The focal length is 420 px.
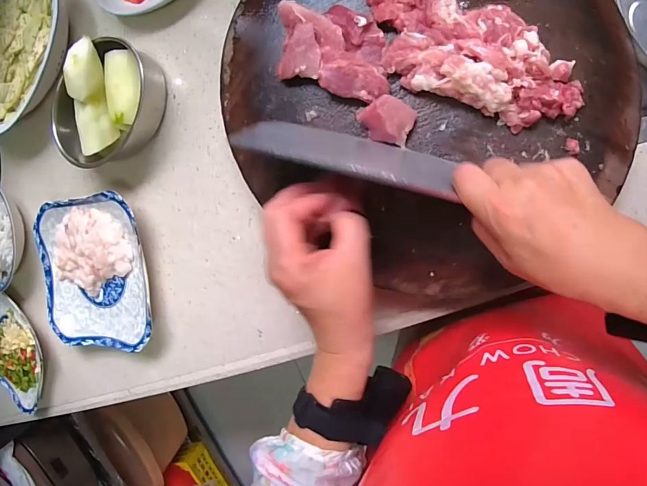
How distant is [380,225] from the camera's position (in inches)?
13.75

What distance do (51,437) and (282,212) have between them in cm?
98.1

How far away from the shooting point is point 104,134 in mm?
405

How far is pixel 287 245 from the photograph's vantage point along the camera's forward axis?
279 millimetres

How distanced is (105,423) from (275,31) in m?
1.121

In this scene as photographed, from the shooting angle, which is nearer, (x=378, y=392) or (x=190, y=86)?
(x=378, y=392)

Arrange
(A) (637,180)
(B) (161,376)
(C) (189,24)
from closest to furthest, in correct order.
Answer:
(A) (637,180)
(C) (189,24)
(B) (161,376)

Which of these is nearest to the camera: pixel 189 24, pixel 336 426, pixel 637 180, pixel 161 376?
pixel 336 426

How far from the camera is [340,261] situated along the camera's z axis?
0.282 meters

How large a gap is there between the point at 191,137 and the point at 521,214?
341 millimetres

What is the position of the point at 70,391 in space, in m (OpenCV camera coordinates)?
(-0.401, 0.218, 0.538)

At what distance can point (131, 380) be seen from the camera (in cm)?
49.3

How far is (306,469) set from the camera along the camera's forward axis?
0.919ft

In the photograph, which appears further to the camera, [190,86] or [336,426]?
[190,86]

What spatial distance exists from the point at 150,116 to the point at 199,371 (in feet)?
0.952

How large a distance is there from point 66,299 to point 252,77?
370 mm

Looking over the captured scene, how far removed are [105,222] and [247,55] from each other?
243mm

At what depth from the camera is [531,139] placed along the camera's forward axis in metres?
0.313

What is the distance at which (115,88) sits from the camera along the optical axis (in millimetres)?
384

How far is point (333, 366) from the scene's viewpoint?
29.6 cm

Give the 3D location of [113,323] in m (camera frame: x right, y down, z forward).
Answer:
(-0.260, 0.094, 0.465)

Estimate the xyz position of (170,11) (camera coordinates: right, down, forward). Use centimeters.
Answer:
(-18.2, -26.2, 40.5)
